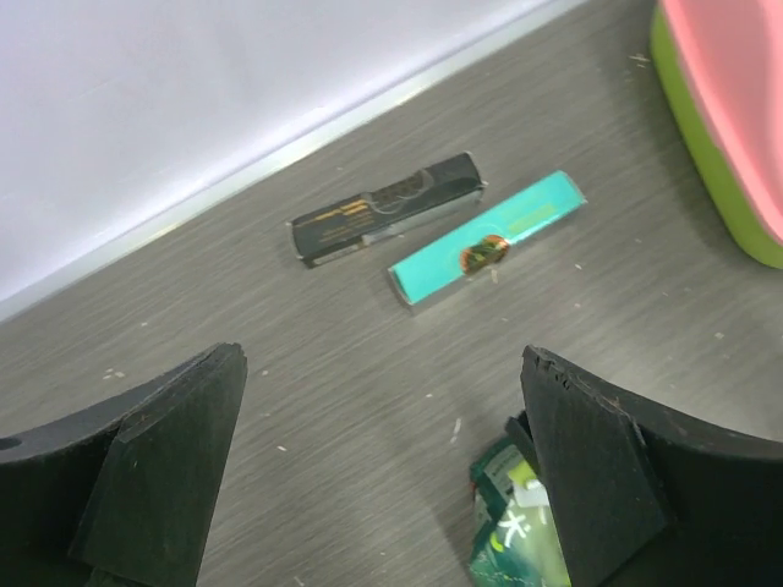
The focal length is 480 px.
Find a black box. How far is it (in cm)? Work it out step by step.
Pixel: (447, 186)
Edge pixels: (295, 246), (479, 175)
Apparent span = sqrt((479 - 295)^2 + (246 - 175)^2) = 197 px
True span: about 18.4 cm
Depth = focal length * true span / apparent span = 480 * 18.4 / 197 = 44.8 cm
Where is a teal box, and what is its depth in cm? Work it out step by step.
Pixel: (482, 241)
Edge pixels: (398, 292), (575, 185)
Apparent span = sqrt((575 - 398)^2 + (292 - 185)^2) = 207 px
True span: about 19.0 cm
Depth = focal length * true span / apparent span = 480 * 19.0 / 207 = 44.1 cm
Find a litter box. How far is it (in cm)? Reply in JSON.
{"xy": [716, 48], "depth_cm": 40.4}
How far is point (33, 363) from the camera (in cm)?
48.8
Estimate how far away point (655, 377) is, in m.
0.431
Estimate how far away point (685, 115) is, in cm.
47.1
